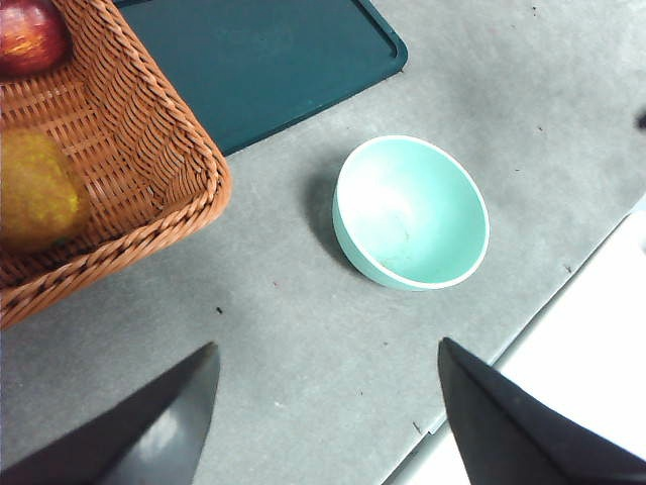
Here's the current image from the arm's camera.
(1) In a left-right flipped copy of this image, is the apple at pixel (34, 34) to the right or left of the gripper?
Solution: Right
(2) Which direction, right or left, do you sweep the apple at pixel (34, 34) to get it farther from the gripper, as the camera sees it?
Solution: Left
